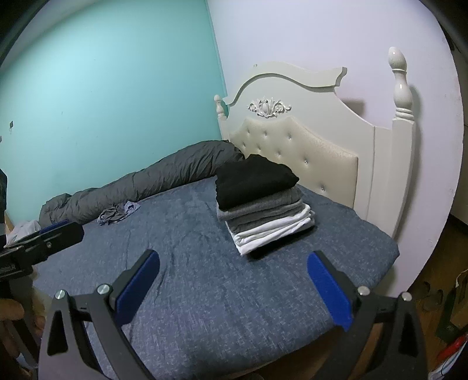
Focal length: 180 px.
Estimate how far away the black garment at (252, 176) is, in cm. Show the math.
True size ≈ 20.2 cm
Opposite edges: (216, 189), (286, 166)
Size in the image = sqrt((286 - 216)^2 + (189 - 166)^2) = 74 px
Depth = focal length * true size / size in the image = 180 * 20.2 / 74 = 49.1 cm
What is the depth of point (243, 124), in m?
1.037
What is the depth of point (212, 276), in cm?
48.8
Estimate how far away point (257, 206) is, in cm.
45.6
